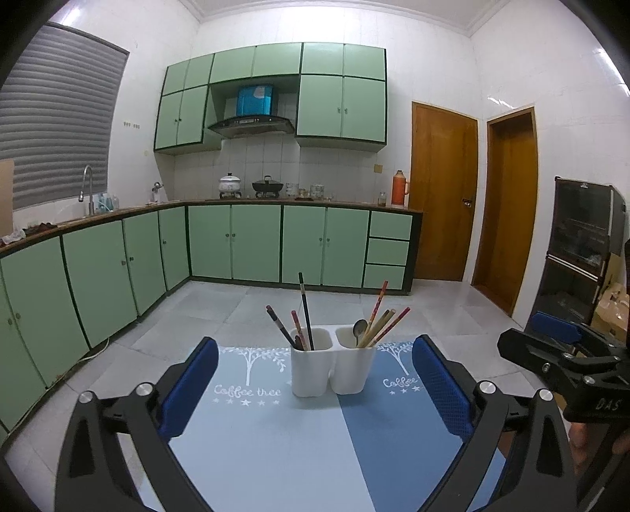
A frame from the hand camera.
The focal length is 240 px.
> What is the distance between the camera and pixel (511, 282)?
Roughly 6.2 feet from the viewpoint.
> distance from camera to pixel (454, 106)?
Depth: 6.5 feet.
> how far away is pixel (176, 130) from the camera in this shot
Looks like 6.1 feet.
